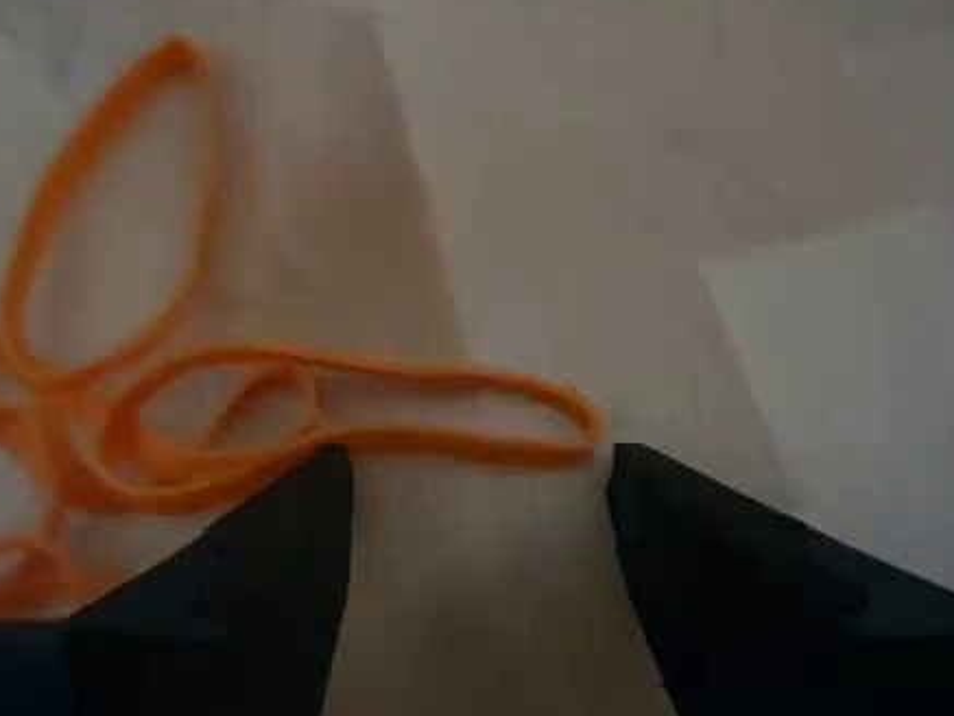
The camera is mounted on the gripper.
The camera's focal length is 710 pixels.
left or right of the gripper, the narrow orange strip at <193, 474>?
Left

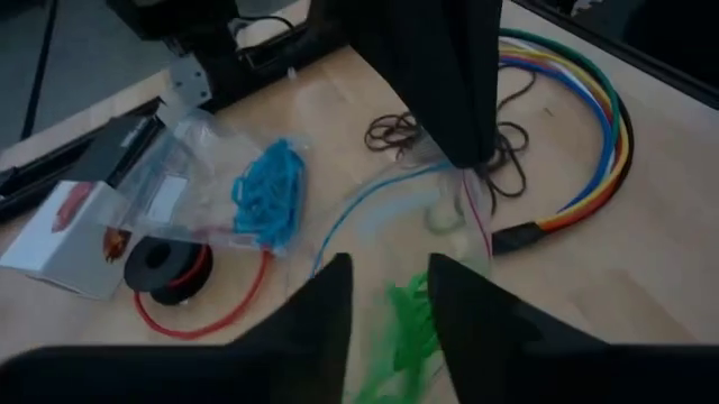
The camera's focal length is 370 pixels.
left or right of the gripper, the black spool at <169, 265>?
Left

